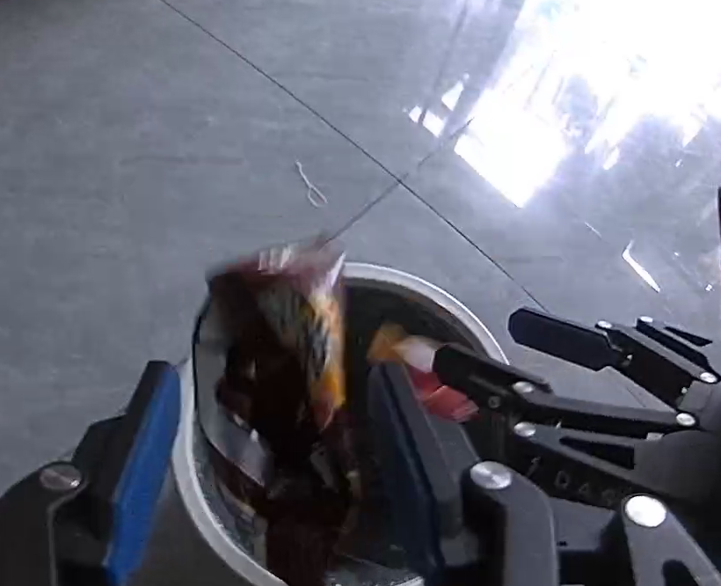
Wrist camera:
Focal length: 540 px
Weighing the spot at <187, 284> against the spot at <89, 25> for camera distance, the nearer is the spot at <187, 284>.
From the viewpoint of this photo, the spot at <157, 312> is sixty-two centimetres away.
The actual distance between the spot at <554, 187> and the spot at <157, 312> is close to sixty-five centimetres.
Seen from the camera, the spot at <445, 306> lies at a depth of forty-one centimetres.
The spot at <554, 187> appears at a camera distance of eighty-six centimetres.
The distance from the camera to the spot at <542, 112> is ninety-five centimetres.
The scene depth at the spot at <130, 112> is seventy-four centimetres.
